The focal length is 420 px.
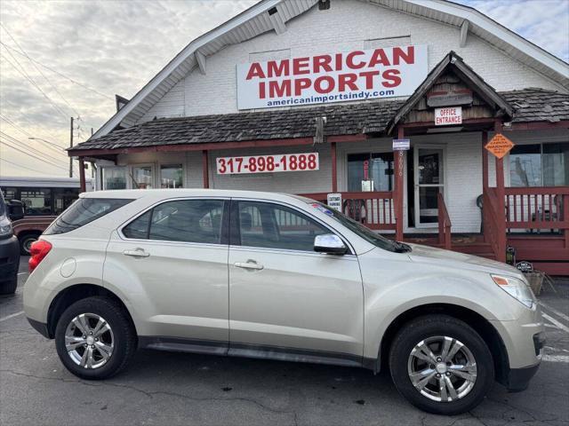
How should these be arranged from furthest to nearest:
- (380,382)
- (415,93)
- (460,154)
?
1. (460,154)
2. (415,93)
3. (380,382)

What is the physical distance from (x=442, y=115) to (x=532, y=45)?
3.52 metres

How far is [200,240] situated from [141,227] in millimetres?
602

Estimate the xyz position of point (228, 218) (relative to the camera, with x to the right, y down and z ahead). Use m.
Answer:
(-0.50, 0.05, 3.70)

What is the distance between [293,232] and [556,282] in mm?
6701

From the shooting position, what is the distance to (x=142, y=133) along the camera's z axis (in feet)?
36.1

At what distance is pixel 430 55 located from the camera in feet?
33.8

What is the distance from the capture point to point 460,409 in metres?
3.11

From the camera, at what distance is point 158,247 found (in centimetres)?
368

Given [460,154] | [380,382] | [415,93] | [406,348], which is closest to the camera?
[406,348]

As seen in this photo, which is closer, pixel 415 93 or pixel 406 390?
pixel 406 390

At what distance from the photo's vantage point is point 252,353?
3.48 metres

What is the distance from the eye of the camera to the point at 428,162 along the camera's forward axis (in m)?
10.5

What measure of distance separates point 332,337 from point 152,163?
10230 millimetres

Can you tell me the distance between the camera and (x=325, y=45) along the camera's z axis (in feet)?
35.6

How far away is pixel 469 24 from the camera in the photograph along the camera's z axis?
9750 mm

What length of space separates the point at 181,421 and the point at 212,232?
1.51 meters

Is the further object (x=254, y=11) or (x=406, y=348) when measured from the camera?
(x=254, y=11)

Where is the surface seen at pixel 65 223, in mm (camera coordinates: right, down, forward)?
(-2124, 99, 4023)

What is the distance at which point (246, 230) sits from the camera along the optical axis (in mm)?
3646

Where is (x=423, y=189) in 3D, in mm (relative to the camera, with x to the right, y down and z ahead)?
(3535, -599, 10547)

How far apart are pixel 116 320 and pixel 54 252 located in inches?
35.4

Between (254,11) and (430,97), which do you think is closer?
(430,97)
